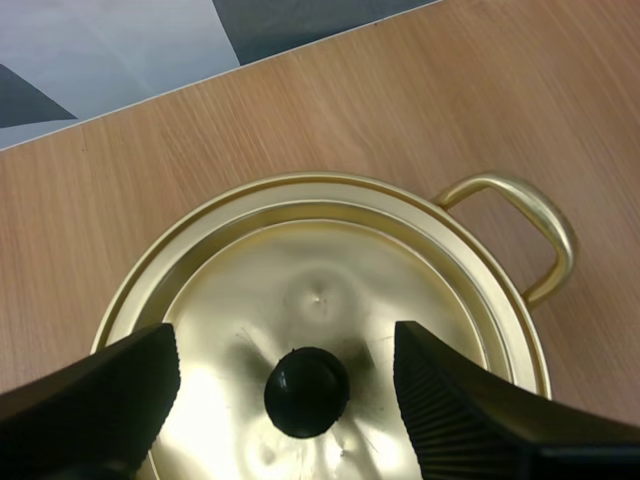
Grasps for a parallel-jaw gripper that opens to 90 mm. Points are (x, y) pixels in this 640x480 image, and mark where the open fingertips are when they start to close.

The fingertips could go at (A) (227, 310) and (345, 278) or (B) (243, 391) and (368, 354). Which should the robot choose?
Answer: B

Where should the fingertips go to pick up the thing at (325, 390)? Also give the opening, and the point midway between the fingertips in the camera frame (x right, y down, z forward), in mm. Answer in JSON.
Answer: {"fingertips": [[279, 329], [346, 454]], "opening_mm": 49, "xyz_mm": [-6, 54, 139]}

